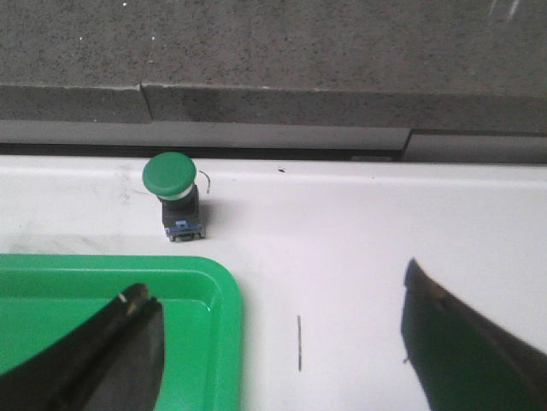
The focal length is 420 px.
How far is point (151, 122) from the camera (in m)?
0.366
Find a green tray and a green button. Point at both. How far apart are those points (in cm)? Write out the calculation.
Green tray: at (49, 293), depth ~ 31.5 cm
Green button: at (169, 173), depth ~ 30.0 cm
Offset across the image ~ 12.7 cm
Depth offset = 31.5 - 30.0 = 1.5 cm
Total distance = sqrt(offset across the image**2 + depth offset**2) = sqrt(12.7**2 + 1.5**2) = 12.8 cm
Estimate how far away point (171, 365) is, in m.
0.296
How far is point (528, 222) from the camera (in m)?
0.366
